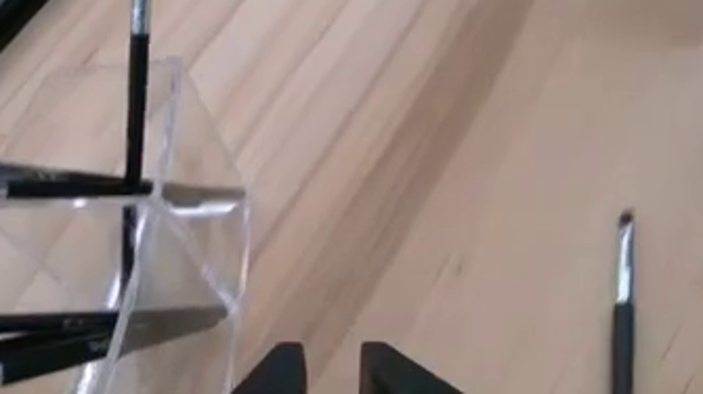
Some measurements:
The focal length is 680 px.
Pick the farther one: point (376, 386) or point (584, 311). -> point (584, 311)
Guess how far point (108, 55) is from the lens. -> 36 centimeters
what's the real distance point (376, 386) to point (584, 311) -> 16 centimeters
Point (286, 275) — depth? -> 26 centimeters
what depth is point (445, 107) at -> 30 centimeters
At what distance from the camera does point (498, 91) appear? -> 30 centimeters
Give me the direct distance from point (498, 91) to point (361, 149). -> 6 centimeters
